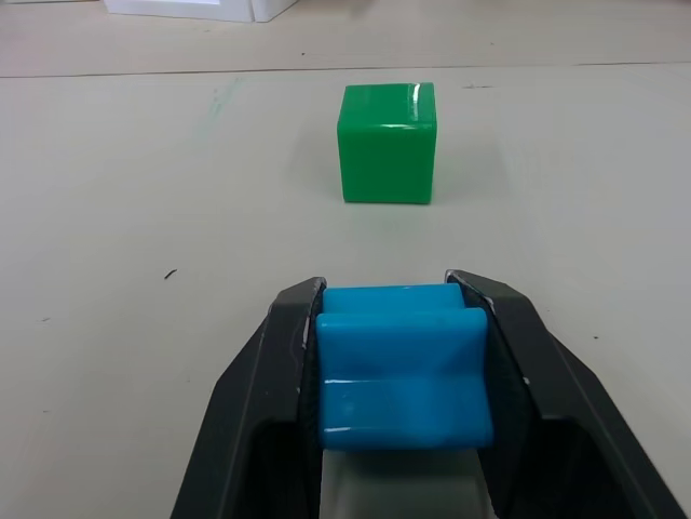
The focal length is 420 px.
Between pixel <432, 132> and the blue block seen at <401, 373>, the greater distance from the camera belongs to pixel <432, 132>.
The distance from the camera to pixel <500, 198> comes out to 143 millimetres.
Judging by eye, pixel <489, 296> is 74 millimetres from the camera.
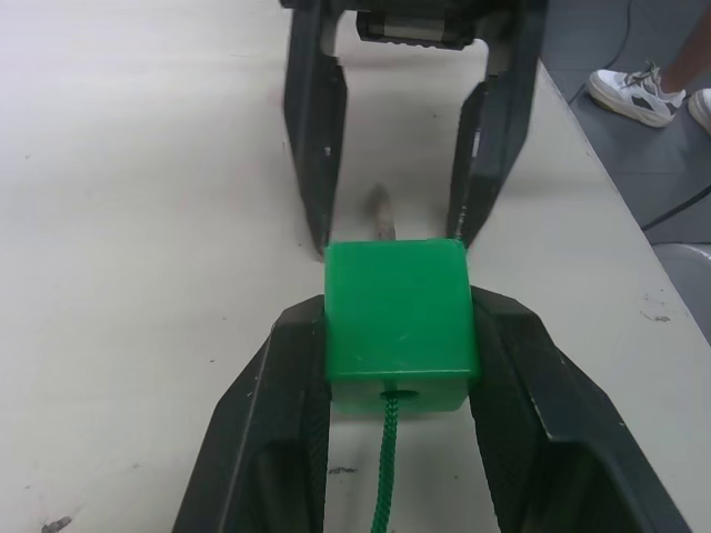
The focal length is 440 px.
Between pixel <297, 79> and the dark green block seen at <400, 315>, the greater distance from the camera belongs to pixel <297, 79>.
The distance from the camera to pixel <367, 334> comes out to 81 millimetres.
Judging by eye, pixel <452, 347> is 79 millimetres from the camera.
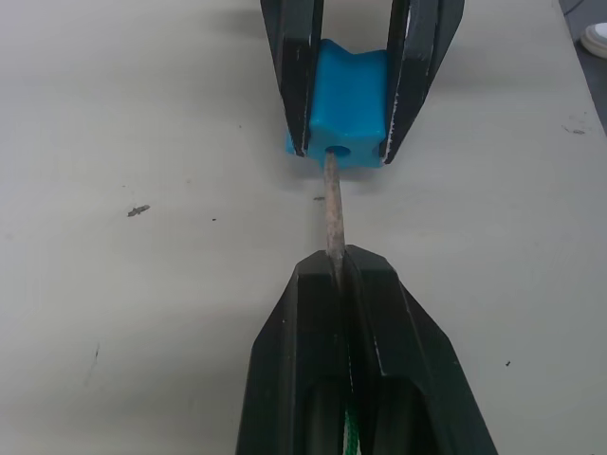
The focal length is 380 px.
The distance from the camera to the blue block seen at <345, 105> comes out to 102 millimetres.
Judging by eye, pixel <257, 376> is 62 millimetres from the camera.
